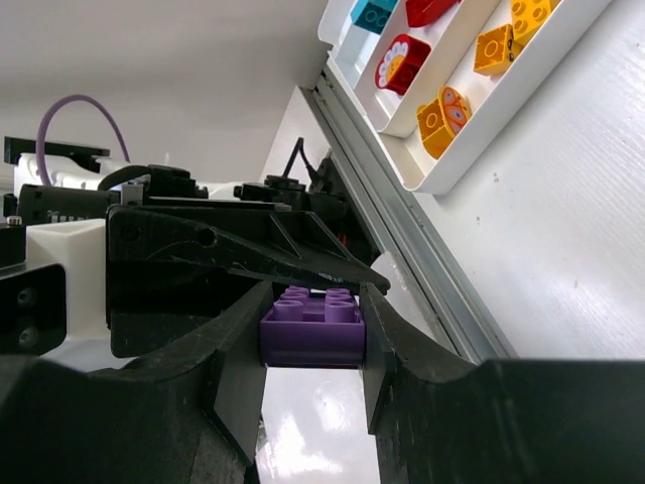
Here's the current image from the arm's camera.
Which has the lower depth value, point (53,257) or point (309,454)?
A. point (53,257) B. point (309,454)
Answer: A. point (53,257)
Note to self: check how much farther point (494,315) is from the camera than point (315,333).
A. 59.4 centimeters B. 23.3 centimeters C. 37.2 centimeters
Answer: B. 23.3 centimeters
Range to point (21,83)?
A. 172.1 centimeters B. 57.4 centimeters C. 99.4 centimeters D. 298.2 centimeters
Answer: B. 57.4 centimeters
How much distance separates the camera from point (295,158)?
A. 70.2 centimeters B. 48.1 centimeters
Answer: A. 70.2 centimeters
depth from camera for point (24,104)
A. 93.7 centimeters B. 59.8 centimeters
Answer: B. 59.8 centimeters
